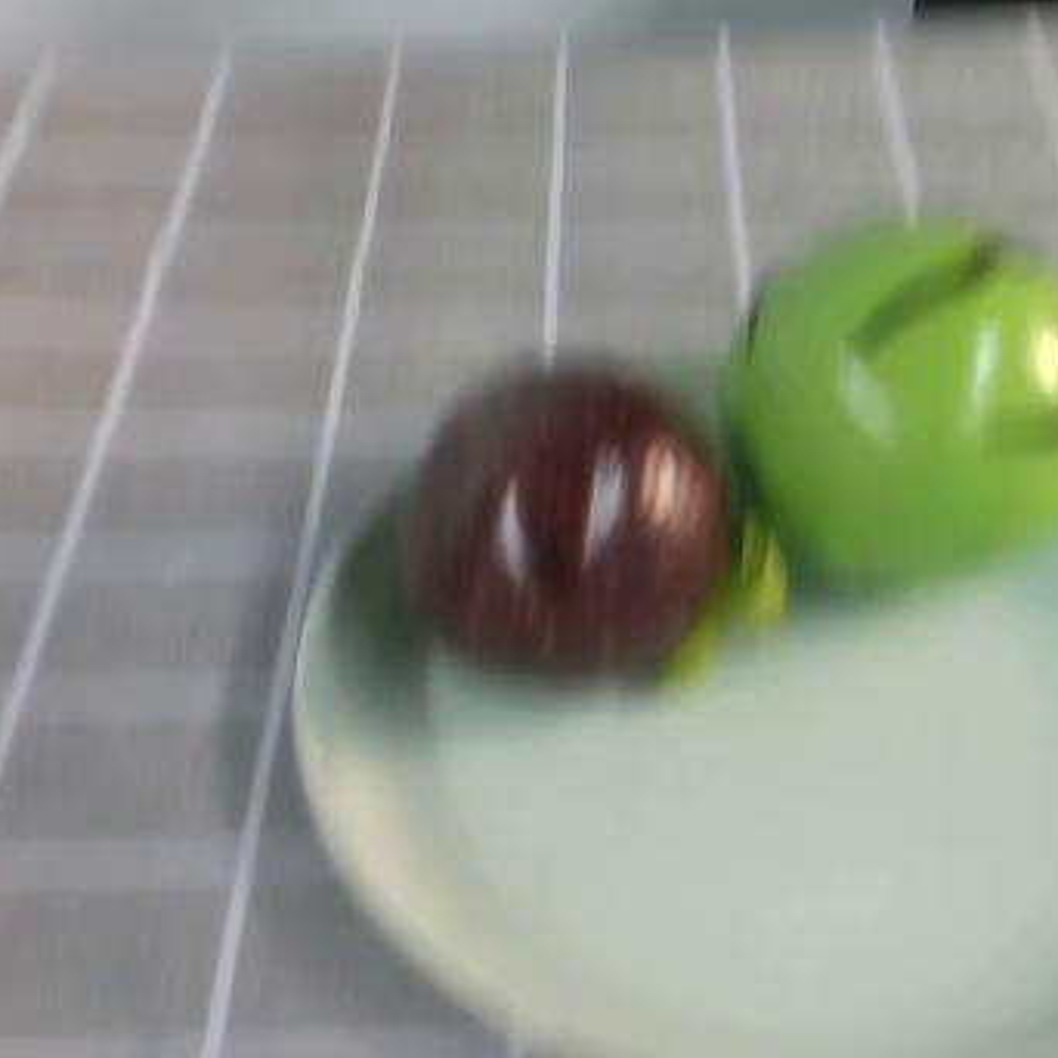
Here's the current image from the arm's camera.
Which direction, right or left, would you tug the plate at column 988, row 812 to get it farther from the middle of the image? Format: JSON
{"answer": "right"}

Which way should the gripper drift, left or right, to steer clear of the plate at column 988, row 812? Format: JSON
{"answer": "left"}

